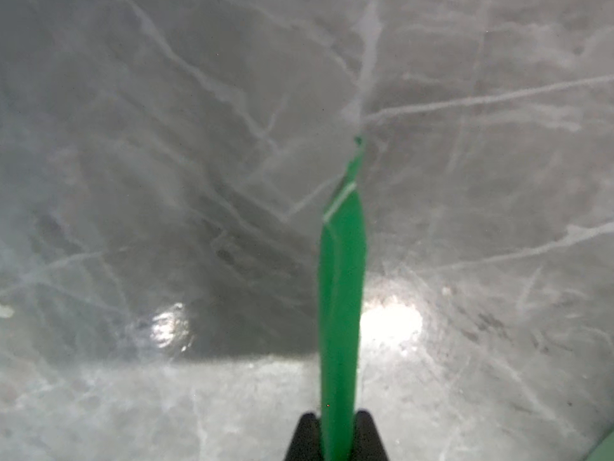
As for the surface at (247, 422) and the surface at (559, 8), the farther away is the surface at (247, 422).
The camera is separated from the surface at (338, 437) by 92 mm.
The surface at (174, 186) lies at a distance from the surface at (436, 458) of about 101 mm.
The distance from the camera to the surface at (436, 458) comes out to 126 mm.
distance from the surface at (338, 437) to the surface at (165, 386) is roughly 47 mm
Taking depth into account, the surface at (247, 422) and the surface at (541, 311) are 82 mm apart.
